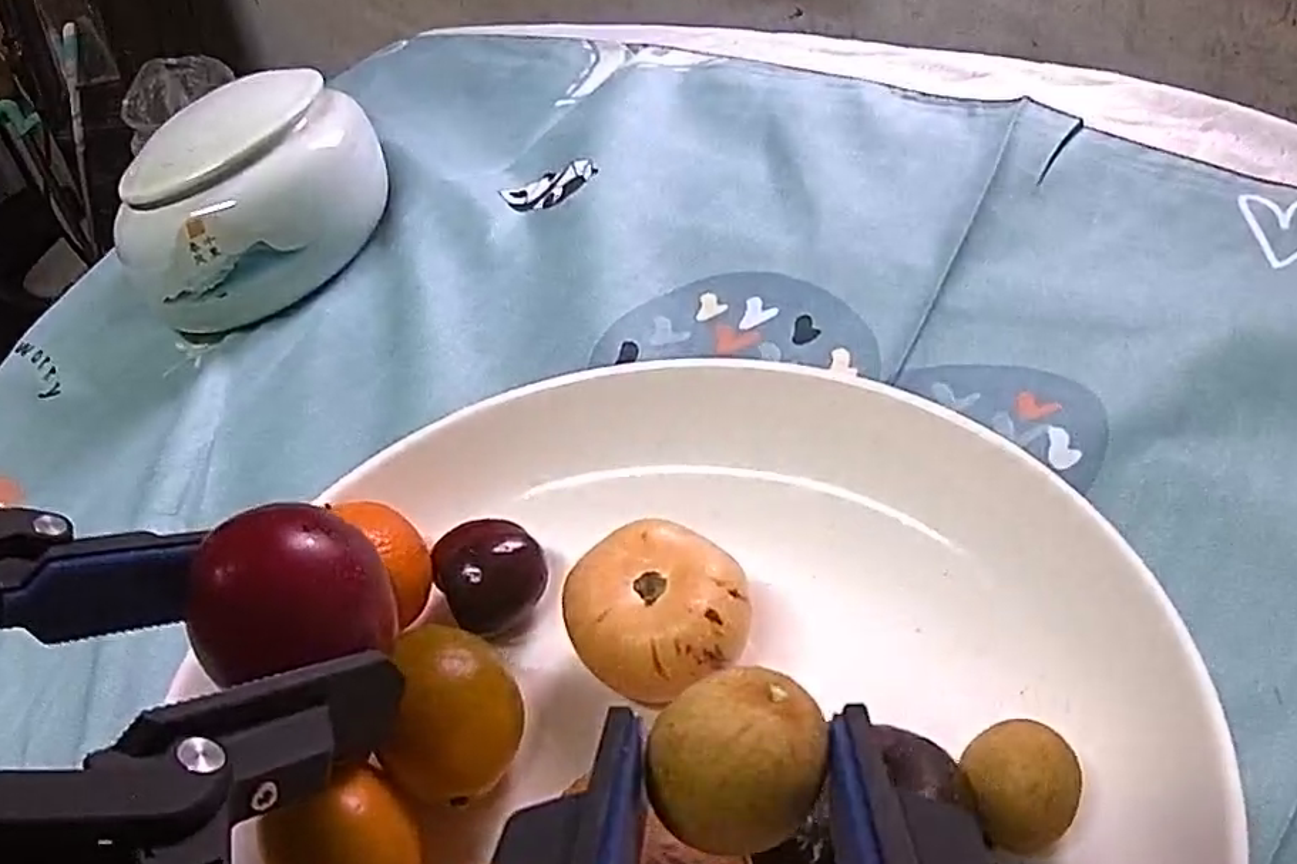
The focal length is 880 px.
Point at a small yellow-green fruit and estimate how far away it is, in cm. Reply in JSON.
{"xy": [738, 773], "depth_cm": 10.6}
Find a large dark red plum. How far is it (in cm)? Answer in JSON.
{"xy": [286, 581], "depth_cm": 13.5}
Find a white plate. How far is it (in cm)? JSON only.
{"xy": [1112, 552], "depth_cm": 19.0}
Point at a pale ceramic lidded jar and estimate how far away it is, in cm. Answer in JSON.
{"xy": [251, 225], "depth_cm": 30.5}
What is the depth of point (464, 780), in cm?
18.0
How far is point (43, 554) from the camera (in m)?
0.116
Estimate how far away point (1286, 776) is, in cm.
17.8
